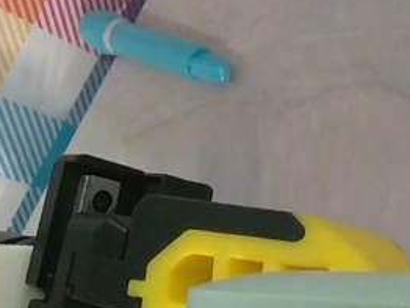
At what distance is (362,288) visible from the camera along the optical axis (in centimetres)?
8.0

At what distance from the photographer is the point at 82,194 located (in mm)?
159

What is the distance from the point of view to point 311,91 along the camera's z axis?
0.468 m

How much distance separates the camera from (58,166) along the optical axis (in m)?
0.162

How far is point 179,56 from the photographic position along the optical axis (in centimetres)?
55.4

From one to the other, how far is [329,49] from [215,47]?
5.32 inches

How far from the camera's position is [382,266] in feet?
0.385

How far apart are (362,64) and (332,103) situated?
3.6cm

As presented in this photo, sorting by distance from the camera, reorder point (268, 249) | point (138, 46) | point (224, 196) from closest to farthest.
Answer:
point (268, 249), point (224, 196), point (138, 46)

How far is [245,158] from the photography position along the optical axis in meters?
0.498

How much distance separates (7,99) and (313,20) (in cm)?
37.6

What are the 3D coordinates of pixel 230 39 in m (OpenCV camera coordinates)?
(0.025, -0.104, 0.558)

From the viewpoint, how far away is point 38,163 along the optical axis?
0.756 meters

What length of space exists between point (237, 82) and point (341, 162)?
5.67 inches

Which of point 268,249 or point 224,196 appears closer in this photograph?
point 268,249

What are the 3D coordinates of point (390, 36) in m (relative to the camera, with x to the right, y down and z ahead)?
(0.134, -0.085, 0.430)

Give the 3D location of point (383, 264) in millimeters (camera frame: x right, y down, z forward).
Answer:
(35, 22, 119)

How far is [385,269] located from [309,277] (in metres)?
0.031

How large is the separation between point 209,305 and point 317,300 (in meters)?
0.017

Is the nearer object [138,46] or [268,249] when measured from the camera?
[268,249]

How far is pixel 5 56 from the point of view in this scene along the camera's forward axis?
0.686 m

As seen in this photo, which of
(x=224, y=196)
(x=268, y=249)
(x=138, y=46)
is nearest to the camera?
(x=268, y=249)
